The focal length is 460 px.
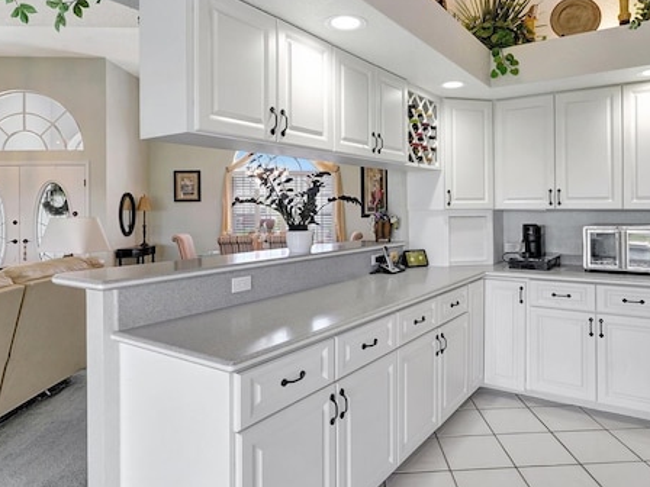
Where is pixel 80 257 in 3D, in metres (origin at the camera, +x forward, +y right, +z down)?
(4.16, -2.03, 0.11)

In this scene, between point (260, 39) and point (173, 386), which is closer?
point (173, 386)

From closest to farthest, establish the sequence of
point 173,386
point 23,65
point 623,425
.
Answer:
point 173,386 < point 623,425 < point 23,65

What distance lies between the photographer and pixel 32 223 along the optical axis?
22.7 ft

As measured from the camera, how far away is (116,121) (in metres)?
7.22

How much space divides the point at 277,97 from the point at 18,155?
627 cm

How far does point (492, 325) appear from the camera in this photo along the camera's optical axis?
10.9 ft

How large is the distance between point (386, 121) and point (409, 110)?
36 centimetres

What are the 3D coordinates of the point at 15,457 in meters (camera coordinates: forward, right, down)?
(2.87, -1.73, 1.21)

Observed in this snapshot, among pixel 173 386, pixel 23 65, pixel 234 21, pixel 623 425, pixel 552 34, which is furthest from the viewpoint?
pixel 23 65

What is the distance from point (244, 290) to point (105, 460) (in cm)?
87

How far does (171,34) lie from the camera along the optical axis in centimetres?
187

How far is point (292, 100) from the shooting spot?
2.25 m

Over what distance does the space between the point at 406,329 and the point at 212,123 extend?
4.33 ft

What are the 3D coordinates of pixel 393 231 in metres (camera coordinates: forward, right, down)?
(3.77, 0.58, -0.10)

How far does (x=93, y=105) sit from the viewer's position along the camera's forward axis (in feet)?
22.5

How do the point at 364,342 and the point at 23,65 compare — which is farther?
the point at 23,65

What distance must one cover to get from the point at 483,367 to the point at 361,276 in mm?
1162

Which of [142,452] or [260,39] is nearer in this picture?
[142,452]

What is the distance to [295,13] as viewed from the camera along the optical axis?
6.93 ft

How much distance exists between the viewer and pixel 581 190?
3208mm

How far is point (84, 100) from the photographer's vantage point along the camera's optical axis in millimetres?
6843

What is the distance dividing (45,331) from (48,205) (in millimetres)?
4058
